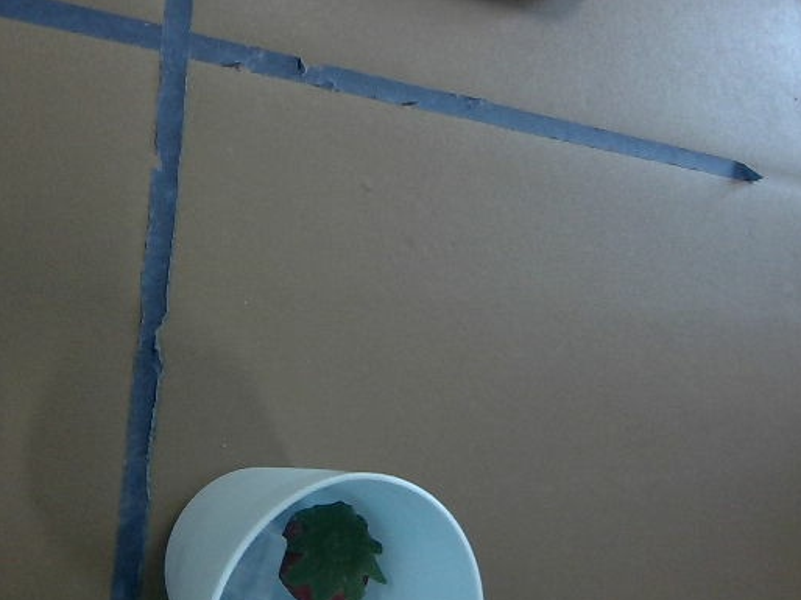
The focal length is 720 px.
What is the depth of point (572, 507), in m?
0.314
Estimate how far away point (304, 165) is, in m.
0.275
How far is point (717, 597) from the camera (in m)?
0.346
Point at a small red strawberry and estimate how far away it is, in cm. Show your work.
Location: (329, 563)
Edges: (285, 585), (367, 531)
Size in pixels = √((367 - 285)² + (585 - 531)²) = 98 px
Physical size ≈ 3.1 cm
Distance from the camera = focal length × physical size / size in pixels = 720 × 3.1 / 98 = 22.8 cm
